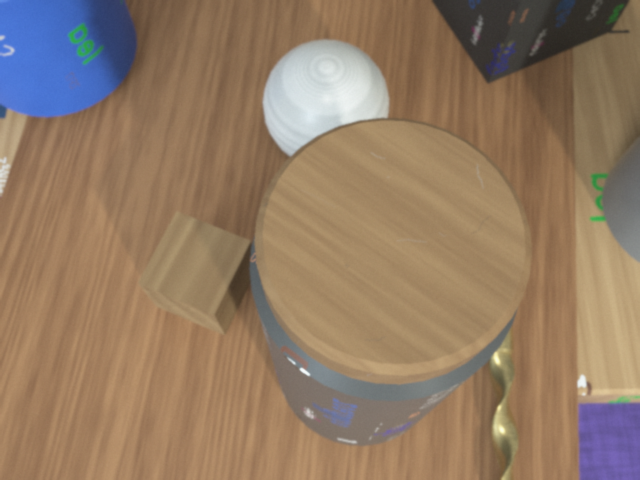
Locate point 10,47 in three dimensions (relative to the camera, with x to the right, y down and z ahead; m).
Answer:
(-0.128, -0.080, 0.282)

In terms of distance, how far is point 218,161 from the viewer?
0.33 meters

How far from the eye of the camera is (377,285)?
150mm

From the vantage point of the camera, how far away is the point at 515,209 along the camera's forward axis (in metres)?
0.16

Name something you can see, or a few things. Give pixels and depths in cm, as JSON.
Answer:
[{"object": "ball", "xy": [321, 92], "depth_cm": 27.9}, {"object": "cube", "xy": [199, 273], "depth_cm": 27.2}]

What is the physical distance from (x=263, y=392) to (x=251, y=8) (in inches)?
8.00

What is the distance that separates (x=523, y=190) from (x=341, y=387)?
19.6 centimetres

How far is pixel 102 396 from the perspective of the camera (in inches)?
11.30

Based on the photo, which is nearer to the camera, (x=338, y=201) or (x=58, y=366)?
(x=338, y=201)

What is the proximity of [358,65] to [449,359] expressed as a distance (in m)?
0.17

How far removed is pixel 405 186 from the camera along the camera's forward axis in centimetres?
15.9

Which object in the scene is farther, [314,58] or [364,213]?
[314,58]

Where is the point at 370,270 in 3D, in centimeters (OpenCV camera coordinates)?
(1.1, 0.7, 15.1)

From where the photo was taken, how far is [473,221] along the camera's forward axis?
0.16 metres

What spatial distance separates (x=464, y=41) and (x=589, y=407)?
87.6 cm

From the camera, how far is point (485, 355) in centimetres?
16.3

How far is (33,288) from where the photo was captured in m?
0.30

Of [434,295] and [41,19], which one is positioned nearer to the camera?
[434,295]
